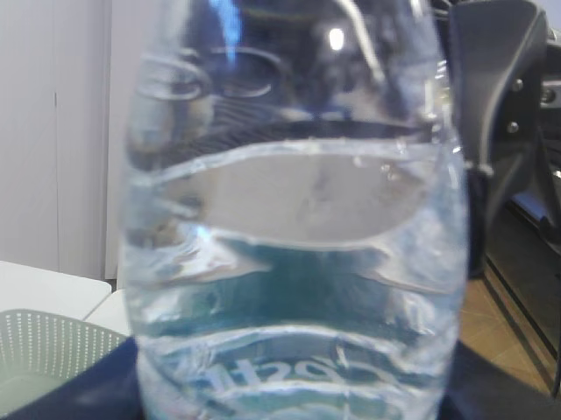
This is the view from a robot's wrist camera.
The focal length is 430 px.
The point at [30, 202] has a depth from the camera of 4.4 ft.
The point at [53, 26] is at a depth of 4.3 ft.
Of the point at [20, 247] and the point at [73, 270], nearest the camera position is the point at [20, 247].
